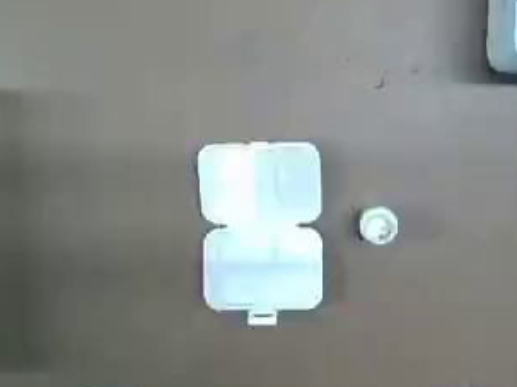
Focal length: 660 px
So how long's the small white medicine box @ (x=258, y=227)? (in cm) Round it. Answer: 16 centimeters
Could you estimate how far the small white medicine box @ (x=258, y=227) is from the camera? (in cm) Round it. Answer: 61 centimeters
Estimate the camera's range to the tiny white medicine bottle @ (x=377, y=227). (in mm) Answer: 575 millimeters
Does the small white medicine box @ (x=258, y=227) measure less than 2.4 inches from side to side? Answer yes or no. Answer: no
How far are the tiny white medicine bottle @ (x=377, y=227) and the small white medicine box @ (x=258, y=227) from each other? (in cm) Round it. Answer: 11 centimeters
